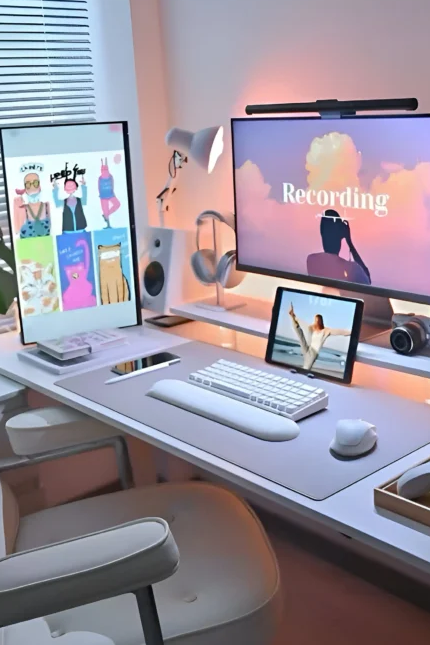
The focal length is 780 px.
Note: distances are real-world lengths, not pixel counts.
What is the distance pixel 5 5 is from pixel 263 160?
102cm

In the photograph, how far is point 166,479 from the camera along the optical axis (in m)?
2.57

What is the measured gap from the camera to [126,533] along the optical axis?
3.86 feet

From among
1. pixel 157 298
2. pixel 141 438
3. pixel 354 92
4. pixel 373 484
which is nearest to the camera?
pixel 373 484

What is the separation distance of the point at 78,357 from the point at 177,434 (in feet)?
1.83

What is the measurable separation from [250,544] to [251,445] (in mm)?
217

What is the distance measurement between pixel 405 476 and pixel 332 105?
2.98 ft

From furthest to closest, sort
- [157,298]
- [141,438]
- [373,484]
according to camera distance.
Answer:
[157,298]
[141,438]
[373,484]

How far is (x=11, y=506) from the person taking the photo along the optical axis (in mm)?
1679

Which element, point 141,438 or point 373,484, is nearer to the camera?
point 373,484

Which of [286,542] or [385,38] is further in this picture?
[286,542]

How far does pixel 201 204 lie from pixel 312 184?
698 millimetres

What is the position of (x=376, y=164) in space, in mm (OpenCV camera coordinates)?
(352, -344, 1671)

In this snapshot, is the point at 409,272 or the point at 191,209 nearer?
the point at 409,272

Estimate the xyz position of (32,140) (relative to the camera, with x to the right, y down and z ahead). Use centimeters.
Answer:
(-47, -47, 203)

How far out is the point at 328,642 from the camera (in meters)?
1.90

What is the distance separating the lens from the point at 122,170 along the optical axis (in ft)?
6.94

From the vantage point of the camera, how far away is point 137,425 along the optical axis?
1.57 meters

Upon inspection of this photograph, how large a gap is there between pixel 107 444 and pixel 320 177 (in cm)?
79

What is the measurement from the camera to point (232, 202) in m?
2.34

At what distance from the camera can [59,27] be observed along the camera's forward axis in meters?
2.49

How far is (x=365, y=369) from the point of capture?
1.94 m

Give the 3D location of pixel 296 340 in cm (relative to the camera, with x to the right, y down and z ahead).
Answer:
(19, 4, 179)
